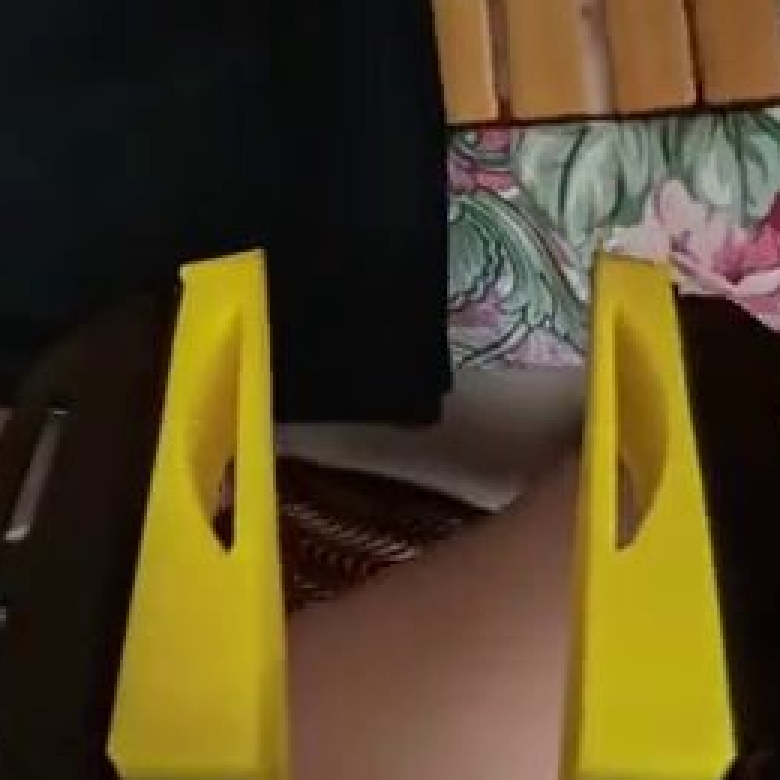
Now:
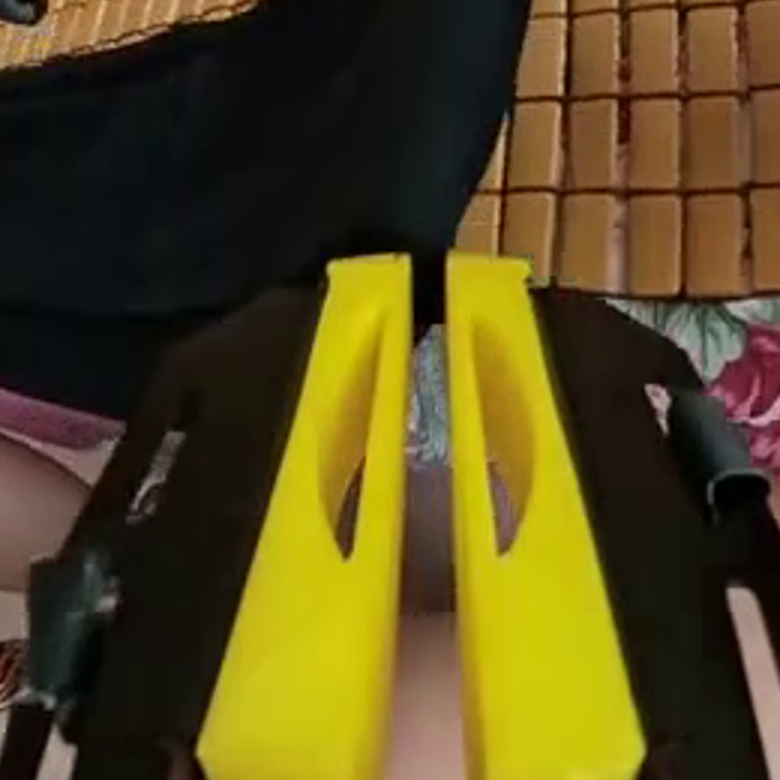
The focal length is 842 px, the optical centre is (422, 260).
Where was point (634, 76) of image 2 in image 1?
out of view
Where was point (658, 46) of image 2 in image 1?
out of view
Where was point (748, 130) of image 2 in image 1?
out of view
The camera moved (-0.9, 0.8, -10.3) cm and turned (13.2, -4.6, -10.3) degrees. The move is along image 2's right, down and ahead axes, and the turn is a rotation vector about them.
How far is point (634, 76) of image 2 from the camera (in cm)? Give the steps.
In image 1: out of view, so can't triangulate
Depth by eye ≈ 31.8 cm
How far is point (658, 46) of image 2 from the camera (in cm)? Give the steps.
In image 1: out of view, so can't triangulate
Depth by eye ≈ 31.7 cm
